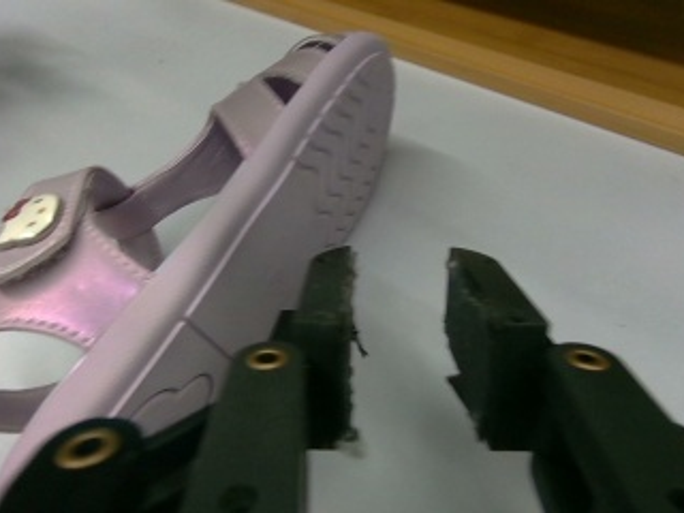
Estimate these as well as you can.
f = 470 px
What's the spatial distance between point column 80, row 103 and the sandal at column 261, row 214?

About 20.4 cm.

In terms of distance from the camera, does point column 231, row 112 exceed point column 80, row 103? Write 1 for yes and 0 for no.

0

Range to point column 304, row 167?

About 12.6 cm.

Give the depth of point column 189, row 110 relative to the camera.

About 25.0 cm.

